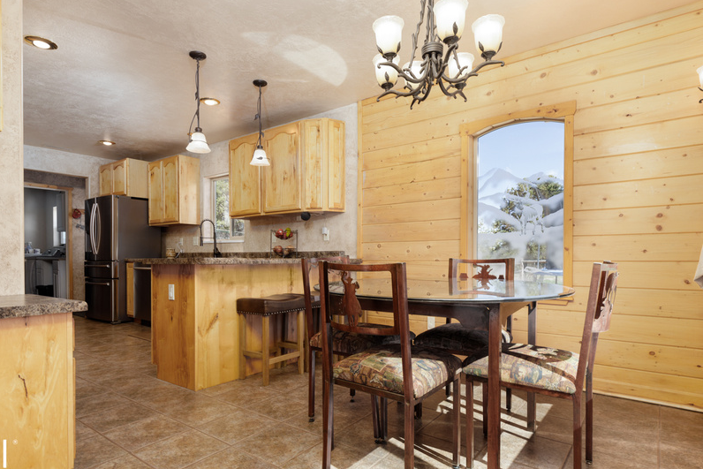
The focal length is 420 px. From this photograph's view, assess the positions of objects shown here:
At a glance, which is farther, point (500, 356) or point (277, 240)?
point (277, 240)

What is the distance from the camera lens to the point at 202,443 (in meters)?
2.00

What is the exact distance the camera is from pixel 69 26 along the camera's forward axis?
286cm

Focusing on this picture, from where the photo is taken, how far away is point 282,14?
2.79m

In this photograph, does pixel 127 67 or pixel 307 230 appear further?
pixel 307 230

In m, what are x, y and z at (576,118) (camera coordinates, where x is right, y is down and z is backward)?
(1.57, -0.80, -3.02)

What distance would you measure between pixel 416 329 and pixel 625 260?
1725 millimetres

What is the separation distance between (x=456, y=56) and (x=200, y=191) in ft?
15.6

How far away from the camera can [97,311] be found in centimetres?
573

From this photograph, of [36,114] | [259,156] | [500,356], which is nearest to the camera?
[500,356]

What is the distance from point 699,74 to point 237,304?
10.6ft

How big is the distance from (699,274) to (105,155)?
7.05 metres

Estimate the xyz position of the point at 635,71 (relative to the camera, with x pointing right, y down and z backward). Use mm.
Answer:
(1844, -1055, -2838)

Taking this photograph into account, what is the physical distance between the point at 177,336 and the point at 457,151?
2.62 metres

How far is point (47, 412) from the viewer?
1.50 meters

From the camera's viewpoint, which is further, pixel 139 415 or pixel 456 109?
pixel 456 109

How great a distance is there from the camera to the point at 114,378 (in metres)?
3.07

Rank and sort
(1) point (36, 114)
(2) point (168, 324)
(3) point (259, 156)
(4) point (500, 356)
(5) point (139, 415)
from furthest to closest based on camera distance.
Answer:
(1) point (36, 114)
(3) point (259, 156)
(2) point (168, 324)
(5) point (139, 415)
(4) point (500, 356)

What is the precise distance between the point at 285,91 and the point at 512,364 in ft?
10.7

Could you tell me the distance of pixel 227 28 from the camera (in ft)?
9.63

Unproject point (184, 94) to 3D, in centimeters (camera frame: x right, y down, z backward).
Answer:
(-161, -134, -408)

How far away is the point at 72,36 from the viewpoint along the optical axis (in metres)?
3.00

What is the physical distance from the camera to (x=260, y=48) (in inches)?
126
